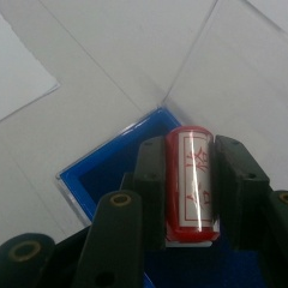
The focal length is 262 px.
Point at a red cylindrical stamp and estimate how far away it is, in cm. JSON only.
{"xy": [194, 174], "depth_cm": 9.1}
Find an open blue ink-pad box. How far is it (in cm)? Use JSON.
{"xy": [94, 180], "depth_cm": 15.9}
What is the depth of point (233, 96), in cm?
21.0
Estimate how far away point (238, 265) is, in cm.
14.7
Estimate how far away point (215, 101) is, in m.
0.207
